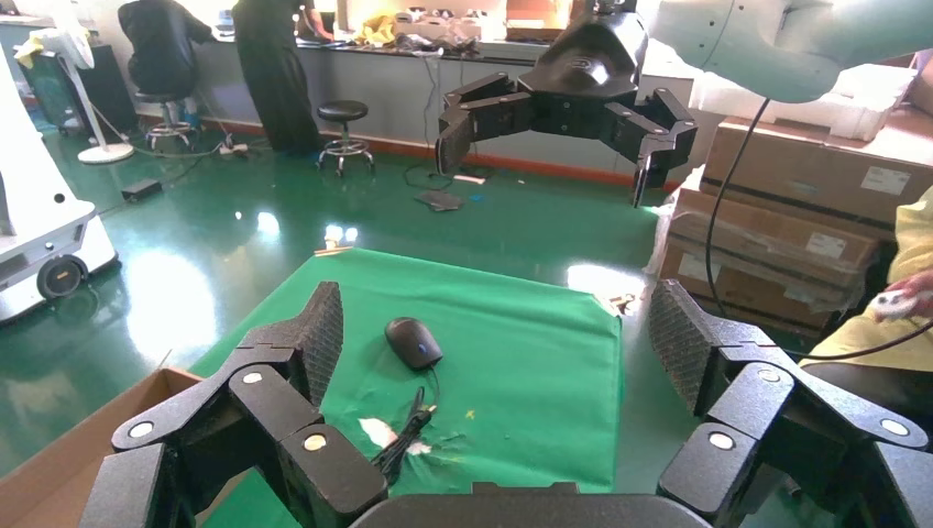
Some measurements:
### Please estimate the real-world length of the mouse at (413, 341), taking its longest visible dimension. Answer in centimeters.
Roughly 9.4 cm

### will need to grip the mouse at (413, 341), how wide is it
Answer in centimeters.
Roughly 5.9 cm

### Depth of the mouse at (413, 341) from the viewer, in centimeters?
Roughly 69.5 cm

